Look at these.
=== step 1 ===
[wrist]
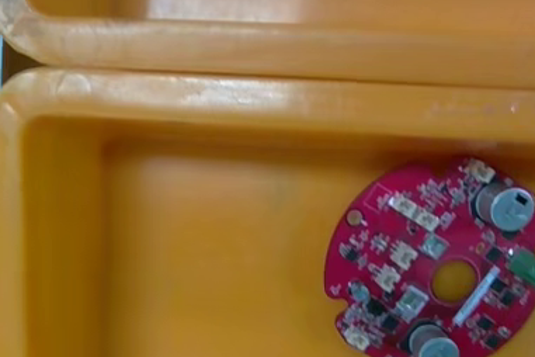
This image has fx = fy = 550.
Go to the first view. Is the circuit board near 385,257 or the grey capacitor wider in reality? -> The circuit board
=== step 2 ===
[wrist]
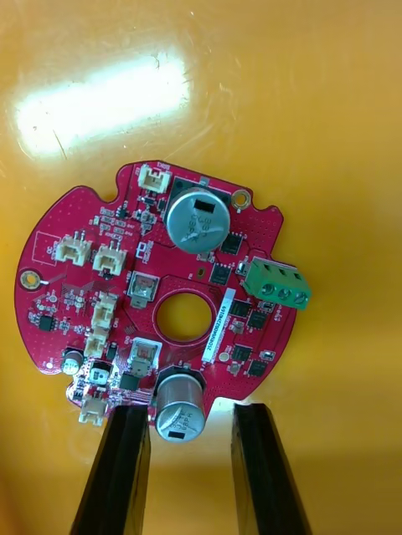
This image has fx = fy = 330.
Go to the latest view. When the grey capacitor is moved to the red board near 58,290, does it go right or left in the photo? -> Left
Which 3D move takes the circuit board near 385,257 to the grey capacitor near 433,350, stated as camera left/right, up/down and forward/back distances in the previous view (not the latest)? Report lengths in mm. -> Right: 17 millimetres; down: 36 millimetres; back: 6 millimetres
